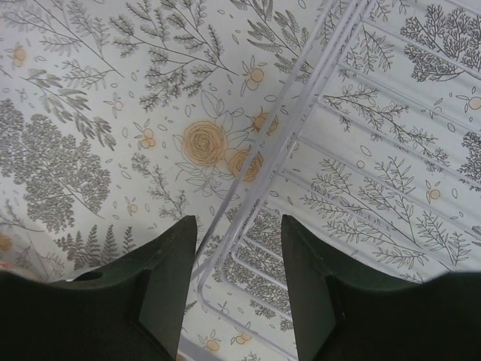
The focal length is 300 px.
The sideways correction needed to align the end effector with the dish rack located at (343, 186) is 0.085 m to the right.
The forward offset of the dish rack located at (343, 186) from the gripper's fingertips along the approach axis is 0.073 m.
